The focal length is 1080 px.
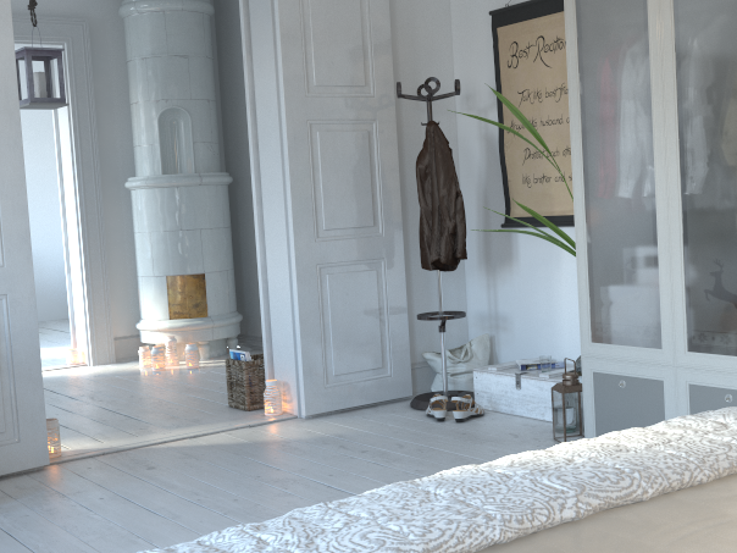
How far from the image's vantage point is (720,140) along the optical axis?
20.4 feet

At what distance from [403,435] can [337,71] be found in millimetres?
1865

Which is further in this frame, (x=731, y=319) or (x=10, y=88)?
(x=731, y=319)

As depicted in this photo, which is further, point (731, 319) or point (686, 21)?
point (686, 21)

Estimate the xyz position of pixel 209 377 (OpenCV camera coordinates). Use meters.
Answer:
(-1.03, 0.65, 7.02)

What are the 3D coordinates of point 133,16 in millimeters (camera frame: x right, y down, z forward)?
(-1665, -1845, 7752)

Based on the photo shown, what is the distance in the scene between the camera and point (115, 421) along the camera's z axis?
571 cm

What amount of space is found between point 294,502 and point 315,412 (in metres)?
1.52

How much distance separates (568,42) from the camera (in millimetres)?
4228

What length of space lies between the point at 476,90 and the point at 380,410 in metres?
1.80

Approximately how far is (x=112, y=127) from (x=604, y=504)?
6958 millimetres

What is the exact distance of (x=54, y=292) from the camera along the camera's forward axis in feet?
38.9

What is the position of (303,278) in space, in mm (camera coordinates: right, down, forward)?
(-322, 12, 5377)

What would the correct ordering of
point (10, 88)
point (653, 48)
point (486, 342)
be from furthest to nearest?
point (486, 342) → point (10, 88) → point (653, 48)

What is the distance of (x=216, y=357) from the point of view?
7971 mm

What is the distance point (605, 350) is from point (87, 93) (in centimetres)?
499

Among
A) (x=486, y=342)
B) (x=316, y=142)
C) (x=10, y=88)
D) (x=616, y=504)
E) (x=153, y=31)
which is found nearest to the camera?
(x=616, y=504)

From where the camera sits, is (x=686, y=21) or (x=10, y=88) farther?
(x=686, y=21)

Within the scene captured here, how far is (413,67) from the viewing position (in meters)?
5.83

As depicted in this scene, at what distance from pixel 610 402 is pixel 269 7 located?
2.59m

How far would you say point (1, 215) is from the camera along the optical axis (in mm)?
4551

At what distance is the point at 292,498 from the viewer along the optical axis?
3.97 metres

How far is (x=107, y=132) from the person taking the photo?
26.4 ft
